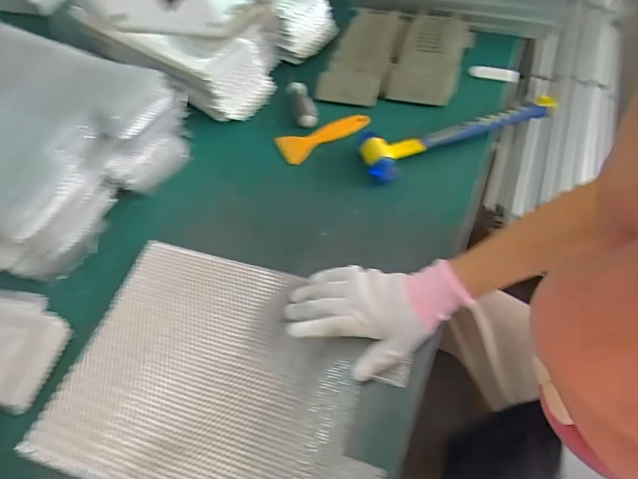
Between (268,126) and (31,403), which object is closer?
(31,403)

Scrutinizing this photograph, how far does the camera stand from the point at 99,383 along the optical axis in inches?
17.75

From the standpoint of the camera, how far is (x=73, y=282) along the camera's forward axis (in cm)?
53.1

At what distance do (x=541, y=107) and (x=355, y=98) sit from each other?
25.3cm

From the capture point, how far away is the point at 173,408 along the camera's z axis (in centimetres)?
43.9

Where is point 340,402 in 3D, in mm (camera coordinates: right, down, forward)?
(21, 157, 424)

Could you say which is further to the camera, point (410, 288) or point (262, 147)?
point (262, 147)

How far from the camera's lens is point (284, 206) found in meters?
0.58

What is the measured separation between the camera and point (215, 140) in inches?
25.44

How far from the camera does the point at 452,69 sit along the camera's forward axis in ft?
2.15

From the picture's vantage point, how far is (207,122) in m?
0.66

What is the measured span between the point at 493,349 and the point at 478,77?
0.39 m

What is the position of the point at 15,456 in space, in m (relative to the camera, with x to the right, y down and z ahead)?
(-0.291, 0.208, 0.424)

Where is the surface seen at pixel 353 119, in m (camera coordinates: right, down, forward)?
(0.049, -0.172, 0.636)

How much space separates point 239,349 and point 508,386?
0.36 metres

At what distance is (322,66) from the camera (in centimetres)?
67.0

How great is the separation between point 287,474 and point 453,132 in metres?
0.44

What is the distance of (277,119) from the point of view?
65.4 centimetres

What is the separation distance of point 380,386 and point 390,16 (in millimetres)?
598

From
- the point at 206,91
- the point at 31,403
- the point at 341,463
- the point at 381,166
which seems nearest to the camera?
the point at 341,463

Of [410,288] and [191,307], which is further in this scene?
[191,307]

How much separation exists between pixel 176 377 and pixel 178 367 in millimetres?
11

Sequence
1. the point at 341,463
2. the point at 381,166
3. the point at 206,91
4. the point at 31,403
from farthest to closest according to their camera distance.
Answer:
the point at 206,91
the point at 381,166
the point at 31,403
the point at 341,463
